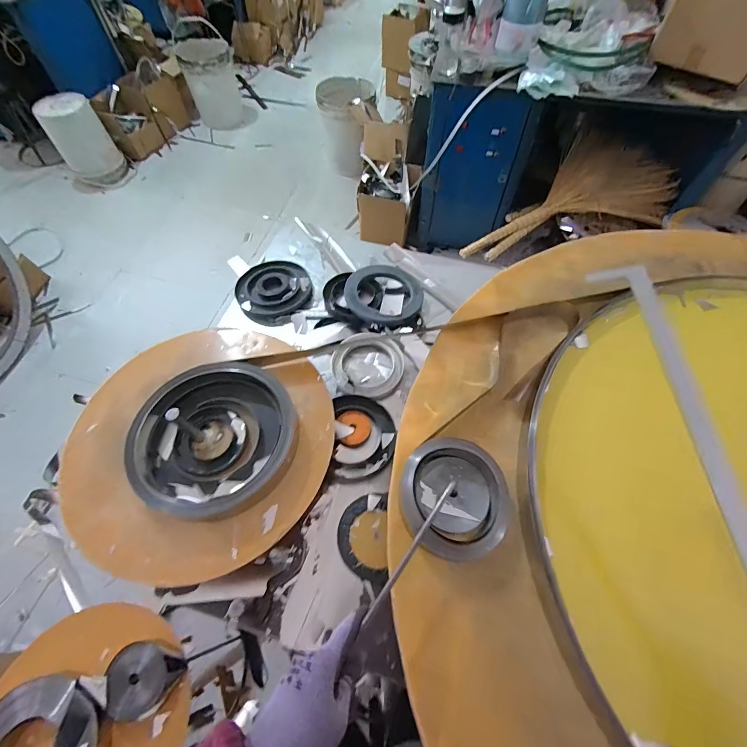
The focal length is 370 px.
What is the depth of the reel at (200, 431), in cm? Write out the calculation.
Opposite edges: (125, 441), (294, 440)
Actual size ≈ 24.8 cm
Size in pixels = sqrt((294 - 125)^2 + (441 - 440)^2) = 169 px
Distance from the camera = focal length * actual size / size in pixels = 370 * 24.8 / 169 = 54.3 cm
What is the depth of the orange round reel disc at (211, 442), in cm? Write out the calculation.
Opposite edges: (59, 454), (332, 454)
Actual size ≈ 41.0 cm
Size in pixels = 332 - 59 = 273 px
Distance from the camera = focal length * actual size / size in pixels = 370 * 41.0 / 273 = 55.6 cm
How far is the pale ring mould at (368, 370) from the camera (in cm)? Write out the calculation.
Opposite edges: (331, 366), (404, 366)
Actual size ≈ 13.3 cm
Size in pixels = 404 - 331 = 73 px
Distance from the camera = focal length * actual size / size in pixels = 370 * 13.3 / 73 = 67.4 cm
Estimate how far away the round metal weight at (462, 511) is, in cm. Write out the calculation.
Opposite edges: (452, 438), (452, 561)
Actual size ≈ 16.1 cm
Size in pixels = 561 - 438 = 123 px
Distance from the camera = focal length * actual size / size in pixels = 370 * 16.1 / 123 = 48.4 cm
